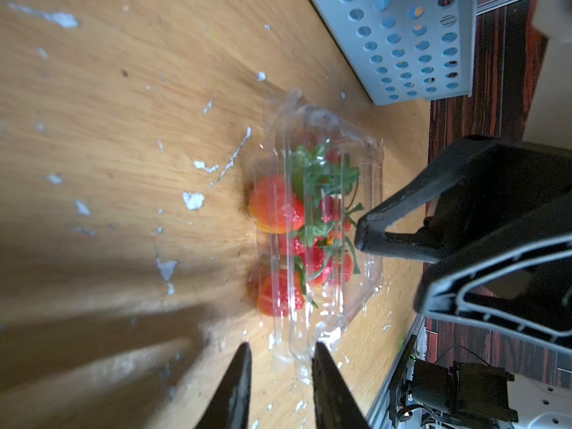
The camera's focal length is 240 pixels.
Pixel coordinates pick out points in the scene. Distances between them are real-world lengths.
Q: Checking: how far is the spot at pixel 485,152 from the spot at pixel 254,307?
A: ~135 millimeters.
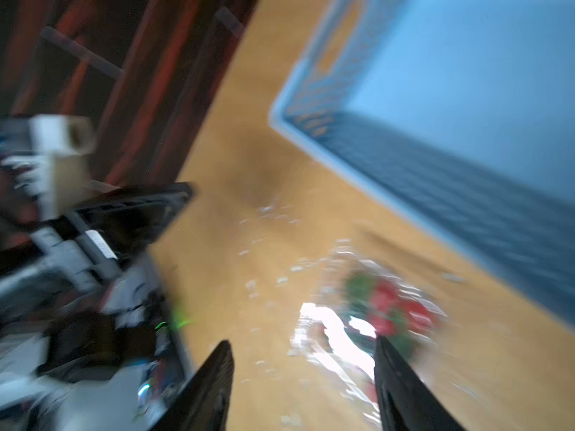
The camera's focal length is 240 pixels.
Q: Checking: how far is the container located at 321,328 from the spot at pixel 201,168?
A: ~396 millimeters.
